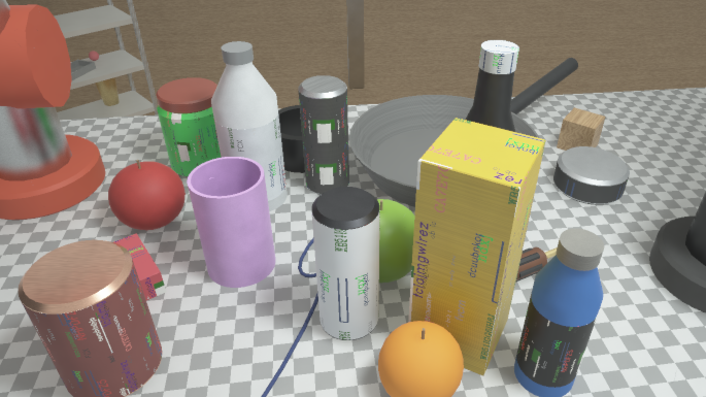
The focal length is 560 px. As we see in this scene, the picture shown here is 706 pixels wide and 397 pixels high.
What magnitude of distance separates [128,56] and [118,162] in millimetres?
1351

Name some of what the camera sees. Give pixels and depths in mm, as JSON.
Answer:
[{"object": "can", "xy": [347, 261], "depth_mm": 433}, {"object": "mug", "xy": [233, 220], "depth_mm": 502}, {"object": "jar", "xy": [188, 123], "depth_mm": 652}]

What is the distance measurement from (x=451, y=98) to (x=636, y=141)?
0.270 m

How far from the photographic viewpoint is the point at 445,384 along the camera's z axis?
1.326ft

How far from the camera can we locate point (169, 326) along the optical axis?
51.3 centimetres

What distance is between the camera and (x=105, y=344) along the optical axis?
0.416 metres

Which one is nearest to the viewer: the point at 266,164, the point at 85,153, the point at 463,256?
the point at 463,256

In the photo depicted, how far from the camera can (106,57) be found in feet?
6.320

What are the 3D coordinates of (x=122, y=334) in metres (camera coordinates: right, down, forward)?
(-0.168, 0.099, 0.422)

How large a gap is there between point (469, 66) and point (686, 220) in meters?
2.201

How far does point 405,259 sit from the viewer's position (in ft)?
1.674

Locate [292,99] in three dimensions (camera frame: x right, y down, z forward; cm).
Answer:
(-25.4, -42.0, 237.8)

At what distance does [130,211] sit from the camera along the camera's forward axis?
0.583m

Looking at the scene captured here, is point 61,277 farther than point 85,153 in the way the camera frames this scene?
No

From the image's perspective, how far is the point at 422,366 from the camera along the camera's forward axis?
40.2 cm

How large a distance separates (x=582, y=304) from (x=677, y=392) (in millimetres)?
149

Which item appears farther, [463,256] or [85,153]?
[85,153]

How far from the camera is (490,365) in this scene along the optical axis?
0.467m
